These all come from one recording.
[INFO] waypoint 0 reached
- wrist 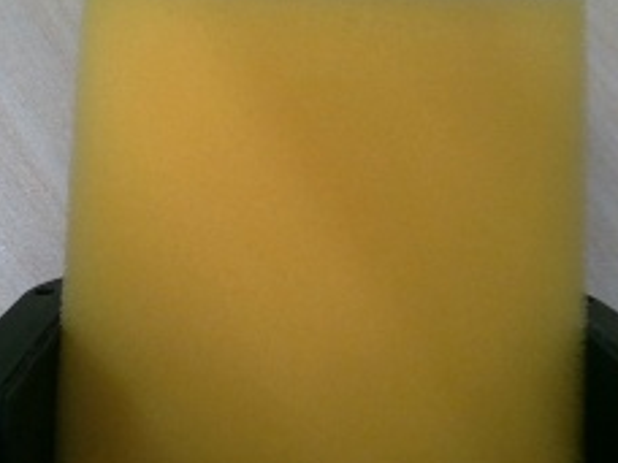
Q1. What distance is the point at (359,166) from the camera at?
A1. 7.8 centimetres.

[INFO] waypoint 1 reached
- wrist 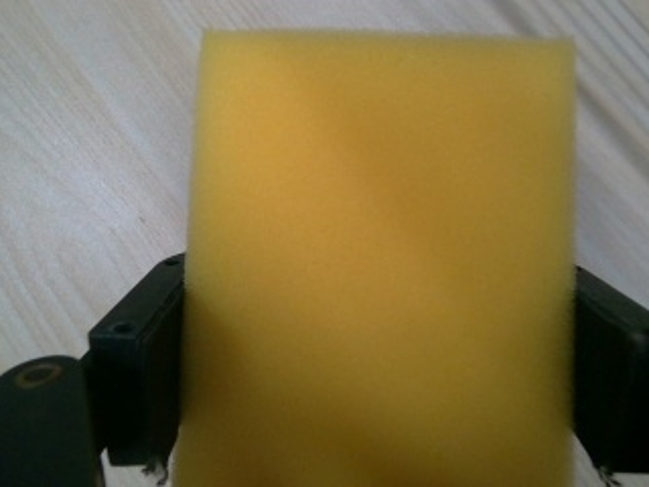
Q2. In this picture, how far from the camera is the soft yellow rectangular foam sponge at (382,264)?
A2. 7.5 centimetres.

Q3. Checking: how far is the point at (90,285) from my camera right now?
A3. 13.0 centimetres.

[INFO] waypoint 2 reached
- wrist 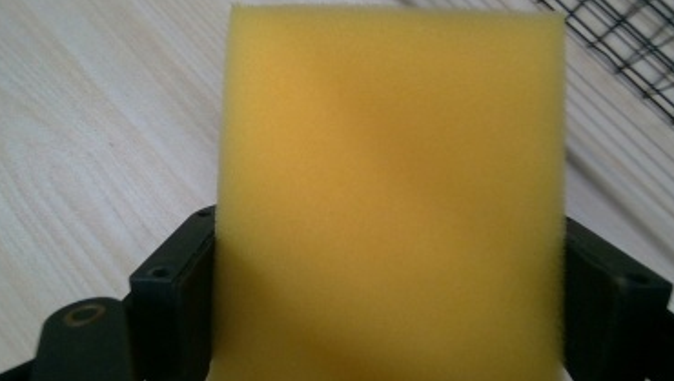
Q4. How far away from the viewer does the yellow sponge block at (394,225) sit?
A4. 7.4 centimetres.

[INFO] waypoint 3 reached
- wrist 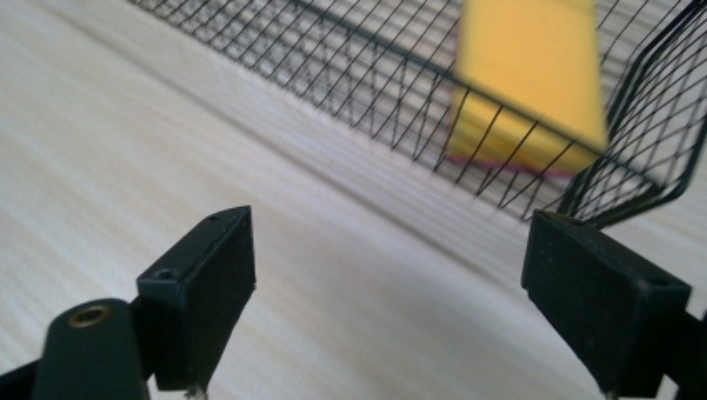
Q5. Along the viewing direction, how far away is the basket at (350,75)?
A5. 22.2 centimetres.

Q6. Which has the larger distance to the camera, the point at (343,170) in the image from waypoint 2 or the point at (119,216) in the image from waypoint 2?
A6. The point at (119,216) in the image from waypoint 2.

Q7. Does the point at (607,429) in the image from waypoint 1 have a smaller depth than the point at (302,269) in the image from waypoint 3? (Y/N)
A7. Y.

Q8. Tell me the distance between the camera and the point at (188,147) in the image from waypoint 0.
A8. 7.6 centimetres.

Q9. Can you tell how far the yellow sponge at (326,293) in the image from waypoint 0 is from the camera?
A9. 7.6 centimetres.

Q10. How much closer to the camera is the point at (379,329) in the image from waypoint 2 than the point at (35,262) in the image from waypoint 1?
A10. 5.7 centimetres.

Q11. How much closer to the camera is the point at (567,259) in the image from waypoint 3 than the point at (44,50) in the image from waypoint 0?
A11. 3.2 centimetres.

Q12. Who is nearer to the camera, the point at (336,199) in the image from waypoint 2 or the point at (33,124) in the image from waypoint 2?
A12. The point at (336,199) in the image from waypoint 2.

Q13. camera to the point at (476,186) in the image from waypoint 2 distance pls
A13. 7.4 centimetres.

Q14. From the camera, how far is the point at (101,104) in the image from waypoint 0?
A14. 7.6 centimetres.

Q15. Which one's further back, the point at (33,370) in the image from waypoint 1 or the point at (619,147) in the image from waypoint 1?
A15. The point at (619,147) in the image from waypoint 1.

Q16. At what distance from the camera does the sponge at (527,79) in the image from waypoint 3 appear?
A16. 17.5 centimetres.

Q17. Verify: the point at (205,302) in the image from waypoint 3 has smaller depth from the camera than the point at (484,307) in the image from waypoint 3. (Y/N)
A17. Y.

